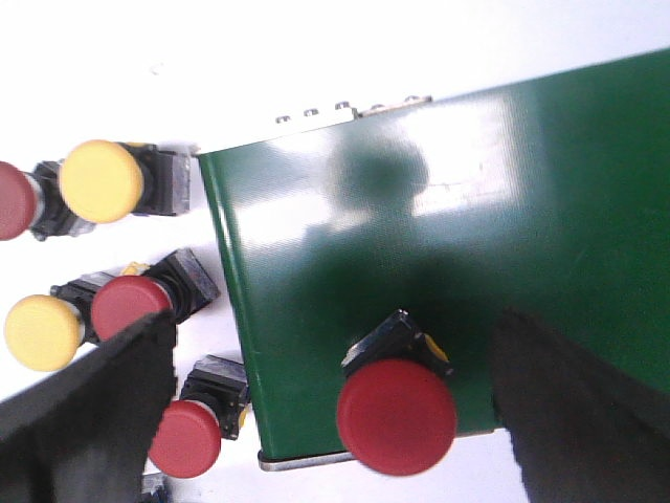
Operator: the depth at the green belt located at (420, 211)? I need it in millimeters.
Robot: 228 millimeters
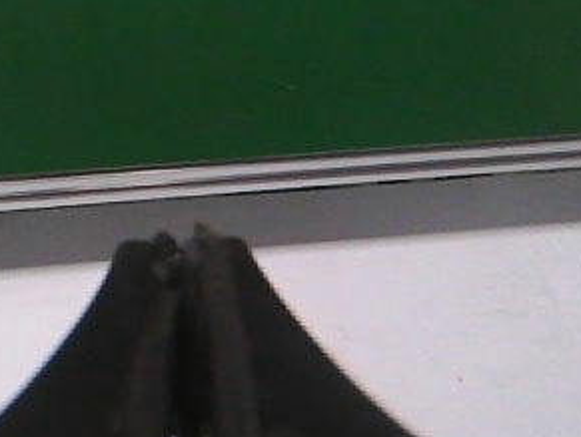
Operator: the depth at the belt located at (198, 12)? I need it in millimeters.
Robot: 369 millimeters
